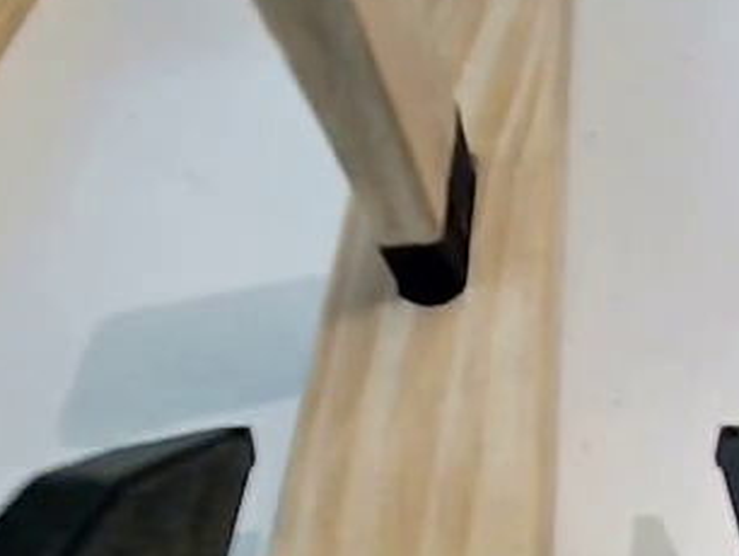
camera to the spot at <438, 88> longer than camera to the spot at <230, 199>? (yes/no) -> No.
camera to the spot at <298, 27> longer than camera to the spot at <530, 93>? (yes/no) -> No.
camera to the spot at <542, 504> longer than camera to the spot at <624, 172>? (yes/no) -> No.
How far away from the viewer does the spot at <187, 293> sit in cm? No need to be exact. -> Around 15 cm.
